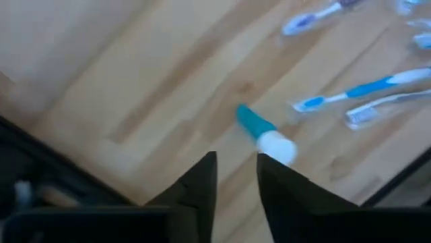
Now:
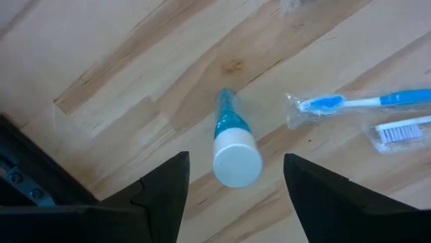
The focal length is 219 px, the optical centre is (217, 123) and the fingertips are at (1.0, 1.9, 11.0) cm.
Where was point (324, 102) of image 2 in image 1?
[312, 102]
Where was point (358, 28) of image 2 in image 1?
[325, 49]
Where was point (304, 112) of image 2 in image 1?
[300, 111]
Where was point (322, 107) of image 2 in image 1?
[311, 106]
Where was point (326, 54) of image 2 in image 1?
[307, 69]
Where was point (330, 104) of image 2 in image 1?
[316, 102]
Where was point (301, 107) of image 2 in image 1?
[297, 108]
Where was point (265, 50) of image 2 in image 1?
[266, 72]
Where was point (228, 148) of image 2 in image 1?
[274, 143]
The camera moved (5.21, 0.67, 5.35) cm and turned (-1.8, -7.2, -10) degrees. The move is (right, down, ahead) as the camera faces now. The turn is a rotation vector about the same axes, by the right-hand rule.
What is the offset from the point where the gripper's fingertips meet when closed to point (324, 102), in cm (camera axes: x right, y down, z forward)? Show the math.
In image 1: (312, 102)
Lens distortion: small
Corrected for the turn = (312, 102) rotated by (1.8, 7.2, 10) degrees = (350, 114)
Parallax in x = 350 - 324 = 26 px
Pixels from centre = 350 - 217 = 133 px
Depth = (focal length * move right - pixels from centre * move ahead) / parallax = (219 * 5.21 - 133 * 5.35) / 26 = (1140.99 - 711.55) / 26 = 429.44 / 26 = 16.5 cm
Right of the camera = (x - centre x) * depth / focal length = (324 - 217) * 16.5 / 219 = 8.1 cm
Down from the camera = (y - centre y) * depth / focal length = (102 - 123) * 16.5 / 219 = -1.6 cm
Offset = (right, down, depth) - fingertips = (8.1, -1.6, 16.5) - (1.0, 1.9, 11.0) = (7.1, -3.5, 5.5) cm
Between the fingers? no
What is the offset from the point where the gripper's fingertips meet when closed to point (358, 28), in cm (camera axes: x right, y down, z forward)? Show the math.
In image 1: (325, 49)
Lens distortion: small
Corrected for the turn = (325, 49) rotated by (1.8, 7.2, 10) degrees = (376, 59)
Parallax in y = 59 - 28 = 31 px
Pixels from centre = 59 - 123 = -64 px
Depth = (focal length * move down - pixels from centre * move ahead) / parallax = (219 * 0.67 - (-64) * 5.35) / 31 = (146.73 - (-342.4)) / 31 = 489.13 / 31 = 15.8 cm
Right of the camera ~ 10.4 cm
Down from the camera ~ -6.9 cm
Offset = (right, down, depth) - fingertips = (10.4, -6.9, 15.8) - (1.0, 1.9, 11.0) = (9.4, -8.8, 4.8) cm
Between the fingers? no
